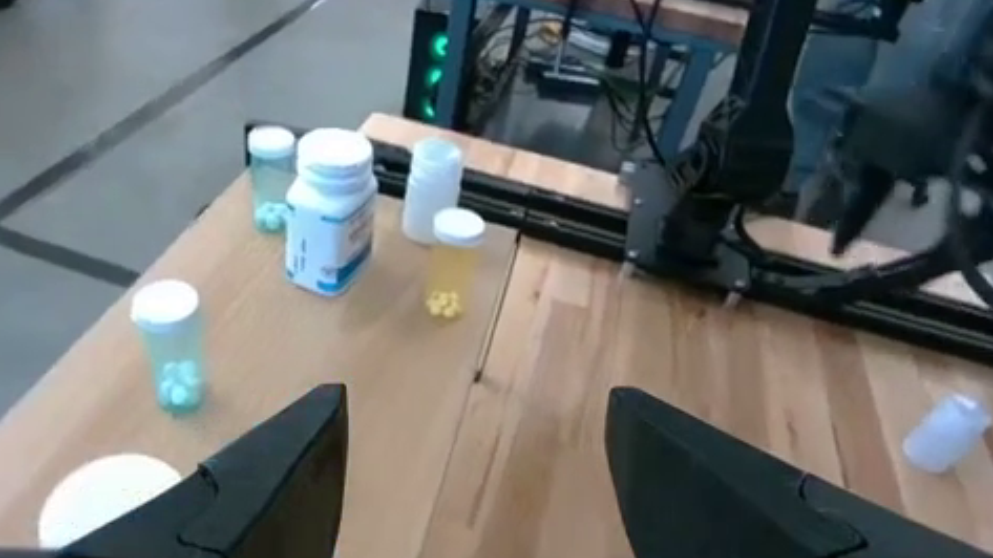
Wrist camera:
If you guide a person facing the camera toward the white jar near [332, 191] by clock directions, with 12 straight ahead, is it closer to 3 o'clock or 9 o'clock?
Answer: 3 o'clock
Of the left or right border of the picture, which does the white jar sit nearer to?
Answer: left
